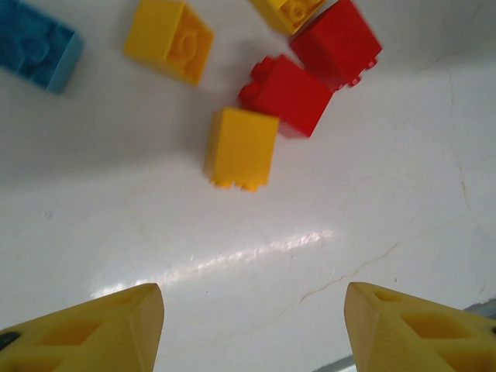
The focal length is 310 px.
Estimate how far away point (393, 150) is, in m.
0.233
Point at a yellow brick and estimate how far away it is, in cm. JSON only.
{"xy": [284, 15], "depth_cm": 17.6}
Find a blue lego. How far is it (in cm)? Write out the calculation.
Location: (40, 49)
Opposite edges: (16, 74), (47, 16)
Apparent span = sqrt((47 - 16)^2 + (74 - 16)^2) = 66 px
True span: about 3.1 cm
Distance from the camera = focal length * true span / apparent span = 310 * 3.1 / 66 = 14.6 cm
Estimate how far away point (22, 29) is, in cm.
13.9
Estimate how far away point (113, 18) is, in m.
0.165
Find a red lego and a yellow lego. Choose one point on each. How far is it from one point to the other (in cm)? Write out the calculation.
Red lego: at (284, 92), depth: about 16.7 cm
Yellow lego: at (169, 39), depth: about 14.6 cm
Gap in the image plane: about 6.1 cm
Depth gap = 16.7 - 14.6 = 2.1 cm
Distance = sqrt(gap in the image plane^2 + depth gap^2) = sqrt(6.1^2 + 2.1^2) = 6.5 cm
